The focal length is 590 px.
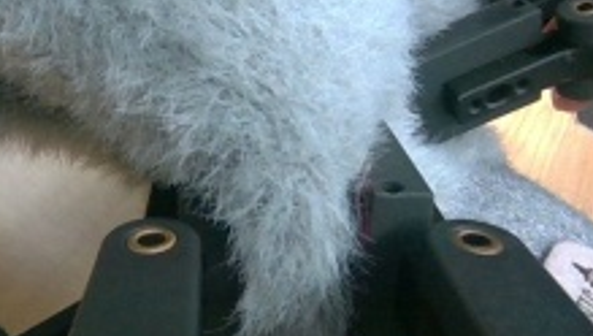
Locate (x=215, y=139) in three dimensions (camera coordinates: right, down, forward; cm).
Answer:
(-1.1, -0.4, 7.9)

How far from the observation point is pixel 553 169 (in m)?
0.341

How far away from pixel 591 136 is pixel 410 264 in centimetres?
34.1

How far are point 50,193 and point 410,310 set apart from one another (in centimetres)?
14.8

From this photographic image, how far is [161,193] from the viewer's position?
0.279ft

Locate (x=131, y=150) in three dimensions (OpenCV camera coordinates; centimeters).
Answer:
(-2.4, -0.3, 8.2)

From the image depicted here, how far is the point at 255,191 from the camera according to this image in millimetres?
81

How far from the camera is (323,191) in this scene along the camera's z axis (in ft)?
0.274

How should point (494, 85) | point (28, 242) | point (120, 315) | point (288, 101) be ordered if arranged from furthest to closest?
point (28, 242) → point (494, 85) → point (288, 101) → point (120, 315)

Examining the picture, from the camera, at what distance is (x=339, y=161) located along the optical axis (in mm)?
86

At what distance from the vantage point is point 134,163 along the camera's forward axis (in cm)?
8.4

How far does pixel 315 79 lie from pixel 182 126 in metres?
0.020

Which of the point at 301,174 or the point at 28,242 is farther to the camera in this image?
the point at 28,242

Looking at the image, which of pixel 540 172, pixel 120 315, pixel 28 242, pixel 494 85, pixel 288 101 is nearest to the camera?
pixel 120 315

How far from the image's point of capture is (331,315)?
8.6cm

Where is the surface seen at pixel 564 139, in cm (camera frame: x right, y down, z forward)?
(15.4, -1.7, 36.2)

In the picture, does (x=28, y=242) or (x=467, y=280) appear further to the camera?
(x=28, y=242)

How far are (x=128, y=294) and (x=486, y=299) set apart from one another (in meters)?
0.038

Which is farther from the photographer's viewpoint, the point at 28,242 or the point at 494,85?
the point at 28,242

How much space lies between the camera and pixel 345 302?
0.086 metres

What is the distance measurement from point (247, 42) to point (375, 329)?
0.146ft

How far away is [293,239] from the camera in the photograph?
82mm

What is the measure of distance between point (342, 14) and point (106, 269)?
0.160ft
